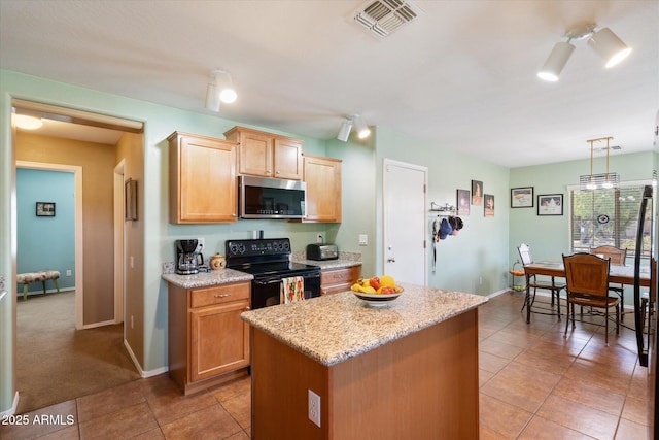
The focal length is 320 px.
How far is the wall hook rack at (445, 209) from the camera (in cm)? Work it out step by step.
Edges: (429, 208), (457, 211)
True size ≈ 39.1 cm
Apparent size = √((457 - 429)² + (211 - 208)²) = 28 px
Distance from the camera = focal length × true size / apparent size = 320 × 39.1 / 28 = 446.9 cm
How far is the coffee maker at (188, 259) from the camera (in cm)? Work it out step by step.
Edges: (189, 239), (189, 275)
True size ≈ 32.9 cm
Apparent size = 275 - 239 = 36 px
Distance from the camera = focal length × true size / apparent size = 320 × 32.9 / 36 = 292.4 cm
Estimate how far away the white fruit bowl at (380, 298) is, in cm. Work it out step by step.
Edges: (353, 293), (401, 294)
True size ≈ 25.4 cm
Apparent size = √((401 - 353)² + (294 - 293)²) = 48 px
Distance from the camera = focal length × true size / apparent size = 320 × 25.4 / 48 = 169.3 cm
